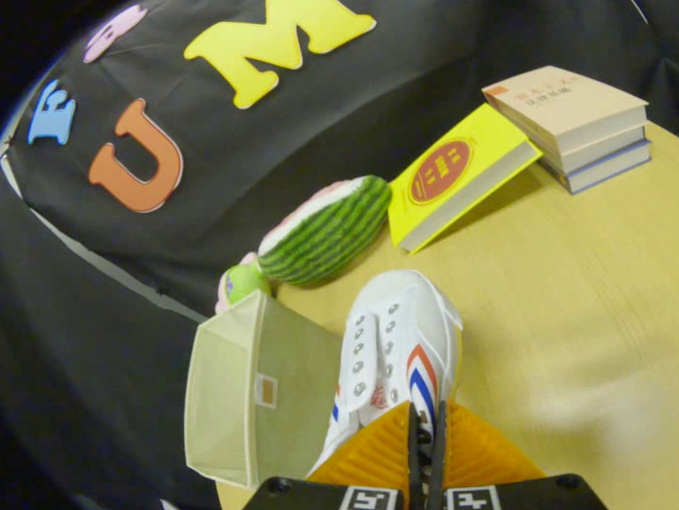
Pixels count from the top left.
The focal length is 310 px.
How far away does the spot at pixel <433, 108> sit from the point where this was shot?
0.583 m.
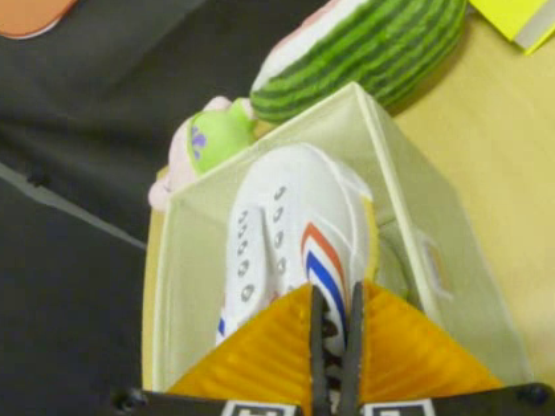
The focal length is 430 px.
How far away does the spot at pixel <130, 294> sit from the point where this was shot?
0.995 m.
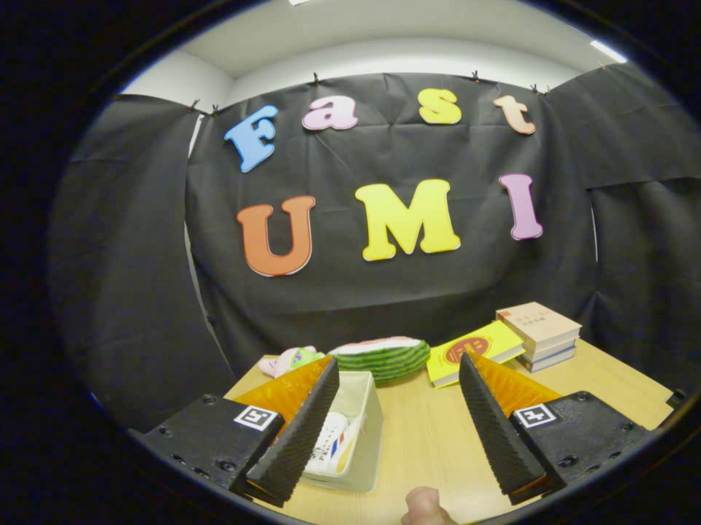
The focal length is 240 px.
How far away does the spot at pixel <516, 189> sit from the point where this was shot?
0.726 m.
